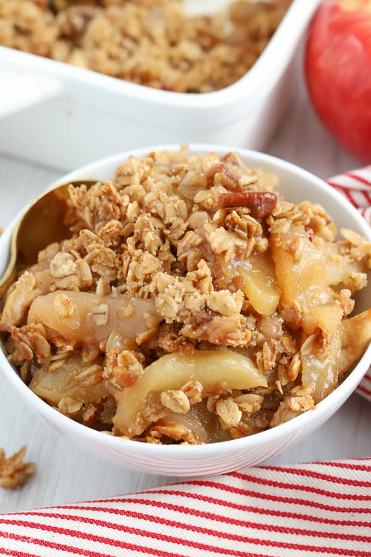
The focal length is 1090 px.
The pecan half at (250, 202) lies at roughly 390 mm from the camera.
